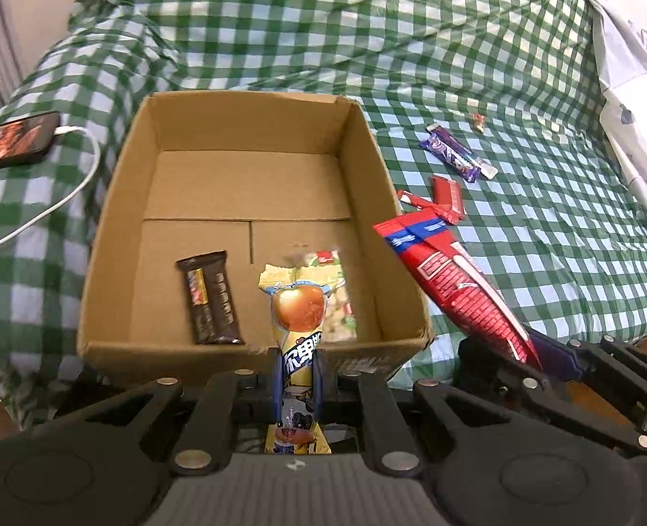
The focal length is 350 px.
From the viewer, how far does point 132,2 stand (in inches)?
18.60

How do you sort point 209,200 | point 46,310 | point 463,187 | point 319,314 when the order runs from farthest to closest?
point 463,187 > point 209,200 > point 46,310 > point 319,314

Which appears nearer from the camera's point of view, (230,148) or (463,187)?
(230,148)

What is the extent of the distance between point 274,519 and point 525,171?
2.590 feet

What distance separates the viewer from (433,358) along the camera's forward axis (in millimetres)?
396

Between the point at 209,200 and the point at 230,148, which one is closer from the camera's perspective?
the point at 209,200

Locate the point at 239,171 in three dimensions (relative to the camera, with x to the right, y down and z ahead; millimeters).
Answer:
(-115, -127, 469)

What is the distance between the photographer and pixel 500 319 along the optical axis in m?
0.166

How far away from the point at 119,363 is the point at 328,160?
0.398m

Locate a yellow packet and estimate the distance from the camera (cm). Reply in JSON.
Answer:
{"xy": [298, 314], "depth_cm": 15.3}

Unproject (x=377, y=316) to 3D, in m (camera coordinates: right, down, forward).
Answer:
(0.060, 0.059, 0.385)

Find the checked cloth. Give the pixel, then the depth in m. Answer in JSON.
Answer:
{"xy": [545, 249], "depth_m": 0.532}

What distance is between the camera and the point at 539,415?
0.109 meters

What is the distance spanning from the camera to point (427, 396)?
0.085 metres

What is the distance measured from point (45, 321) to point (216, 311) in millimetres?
169

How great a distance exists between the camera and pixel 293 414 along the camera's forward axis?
130 mm

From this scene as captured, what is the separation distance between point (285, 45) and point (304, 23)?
62 millimetres

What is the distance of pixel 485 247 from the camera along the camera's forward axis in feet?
1.676

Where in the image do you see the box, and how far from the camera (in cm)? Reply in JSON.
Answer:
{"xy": [232, 358], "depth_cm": 24.1}

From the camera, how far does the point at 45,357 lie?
0.226 metres
